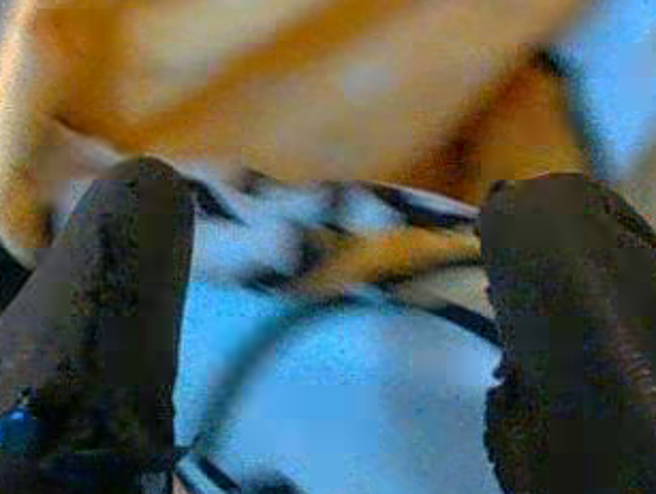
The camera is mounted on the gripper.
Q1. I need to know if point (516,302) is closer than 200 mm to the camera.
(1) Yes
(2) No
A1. (1)

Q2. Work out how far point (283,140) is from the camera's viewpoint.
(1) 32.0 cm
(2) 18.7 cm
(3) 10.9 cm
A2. (2)

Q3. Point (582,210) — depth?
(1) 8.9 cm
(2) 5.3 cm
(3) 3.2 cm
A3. (1)

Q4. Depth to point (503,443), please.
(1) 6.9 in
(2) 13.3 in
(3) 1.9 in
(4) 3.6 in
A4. (4)

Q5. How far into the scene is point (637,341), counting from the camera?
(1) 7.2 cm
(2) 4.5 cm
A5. (1)

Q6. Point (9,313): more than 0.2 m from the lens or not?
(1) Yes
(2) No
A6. (2)

